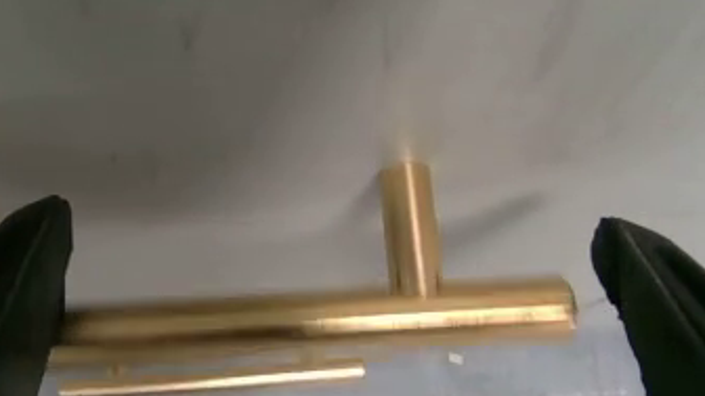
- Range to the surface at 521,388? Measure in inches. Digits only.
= 20.1
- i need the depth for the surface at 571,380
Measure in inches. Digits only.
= 20.4
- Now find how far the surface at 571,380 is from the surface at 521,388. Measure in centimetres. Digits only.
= 4.0
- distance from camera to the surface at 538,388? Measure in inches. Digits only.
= 20.2
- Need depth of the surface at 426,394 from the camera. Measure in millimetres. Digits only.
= 501
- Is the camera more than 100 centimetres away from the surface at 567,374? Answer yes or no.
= no
